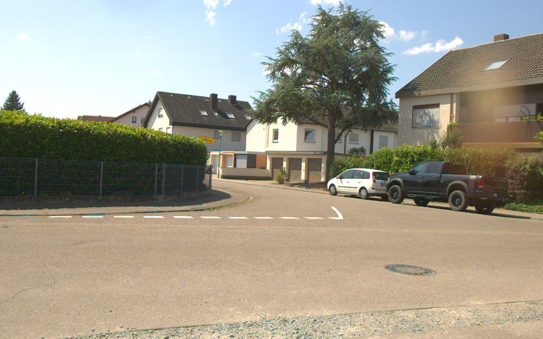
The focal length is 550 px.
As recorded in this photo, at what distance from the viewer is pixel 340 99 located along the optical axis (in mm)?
37406

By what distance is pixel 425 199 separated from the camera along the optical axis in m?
27.2

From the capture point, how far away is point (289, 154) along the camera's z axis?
50.5 metres

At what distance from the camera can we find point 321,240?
1035 centimetres

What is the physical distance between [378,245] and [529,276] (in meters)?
2.58

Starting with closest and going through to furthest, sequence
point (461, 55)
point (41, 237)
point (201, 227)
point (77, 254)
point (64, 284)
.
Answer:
point (64, 284) → point (77, 254) → point (41, 237) → point (201, 227) → point (461, 55)

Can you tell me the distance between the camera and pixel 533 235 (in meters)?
13.0

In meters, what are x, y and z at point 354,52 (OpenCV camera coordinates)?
(6.27, -8.50, 41.61)

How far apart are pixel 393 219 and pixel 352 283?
9044 millimetres

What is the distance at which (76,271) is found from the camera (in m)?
6.74

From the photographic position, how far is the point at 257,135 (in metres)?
66.9

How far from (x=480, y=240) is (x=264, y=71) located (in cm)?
3359

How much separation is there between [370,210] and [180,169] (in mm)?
7617

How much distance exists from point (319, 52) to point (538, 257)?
29.2 m

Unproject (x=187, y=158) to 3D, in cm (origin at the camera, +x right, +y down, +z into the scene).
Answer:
(-346, -41, 2263)

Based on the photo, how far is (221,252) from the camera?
857 centimetres

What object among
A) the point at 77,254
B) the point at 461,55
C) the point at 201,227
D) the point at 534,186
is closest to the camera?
the point at 77,254

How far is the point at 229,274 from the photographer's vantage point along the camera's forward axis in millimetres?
7331

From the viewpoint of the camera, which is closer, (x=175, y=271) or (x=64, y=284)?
(x=64, y=284)

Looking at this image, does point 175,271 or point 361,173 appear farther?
point 361,173

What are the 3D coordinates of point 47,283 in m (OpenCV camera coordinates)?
(-2.52, 1.22, 6.13)

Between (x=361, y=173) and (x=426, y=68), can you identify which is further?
(x=426, y=68)

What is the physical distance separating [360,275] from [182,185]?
48.5 feet
